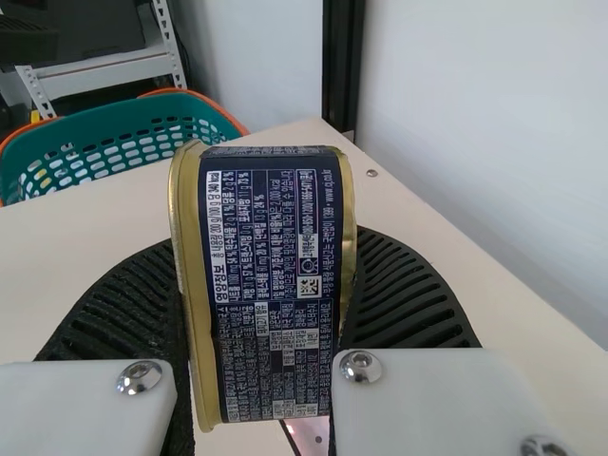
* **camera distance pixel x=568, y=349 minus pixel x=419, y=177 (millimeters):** -180
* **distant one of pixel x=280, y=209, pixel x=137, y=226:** pixel x=137, y=226
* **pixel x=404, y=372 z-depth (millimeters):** 62
